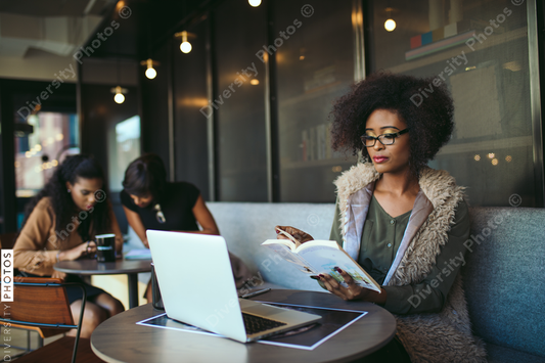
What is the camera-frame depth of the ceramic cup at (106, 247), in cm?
231.2
